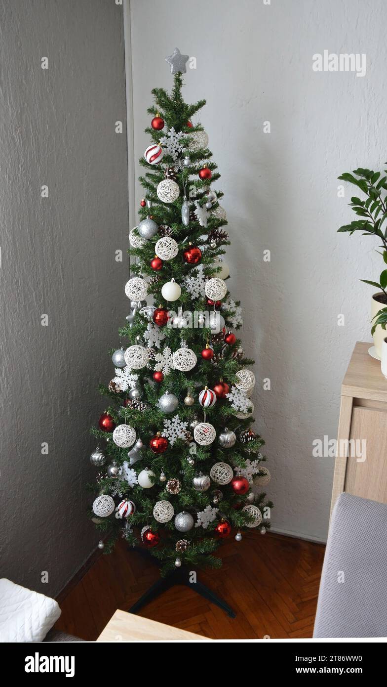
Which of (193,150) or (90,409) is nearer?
(193,150)

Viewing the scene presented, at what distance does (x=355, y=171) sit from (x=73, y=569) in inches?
74.9

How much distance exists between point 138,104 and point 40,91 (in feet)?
2.20

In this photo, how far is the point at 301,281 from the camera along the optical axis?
2.16m

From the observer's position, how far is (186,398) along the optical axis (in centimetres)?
177

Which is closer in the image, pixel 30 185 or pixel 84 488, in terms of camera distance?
pixel 30 185

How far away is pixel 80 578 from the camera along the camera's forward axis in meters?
2.16

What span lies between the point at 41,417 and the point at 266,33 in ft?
5.44

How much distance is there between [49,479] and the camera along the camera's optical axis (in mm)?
1942

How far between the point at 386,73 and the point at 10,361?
1.64 metres

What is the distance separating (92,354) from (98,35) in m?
1.23

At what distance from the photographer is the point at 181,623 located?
1.95m

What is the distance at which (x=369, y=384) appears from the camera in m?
1.64

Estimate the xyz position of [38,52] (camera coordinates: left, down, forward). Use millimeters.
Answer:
(495, -931, 1676)

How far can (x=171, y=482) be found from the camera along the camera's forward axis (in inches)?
70.7

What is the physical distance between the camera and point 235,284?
2.27 m

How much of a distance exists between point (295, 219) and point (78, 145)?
89 centimetres

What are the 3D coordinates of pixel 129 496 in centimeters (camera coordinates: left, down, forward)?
(24, 56, 192)

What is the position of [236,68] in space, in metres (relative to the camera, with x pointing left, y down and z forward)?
(-0.17, -1.08, 2.06)

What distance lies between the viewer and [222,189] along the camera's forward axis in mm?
2207

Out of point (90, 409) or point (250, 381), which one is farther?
point (90, 409)
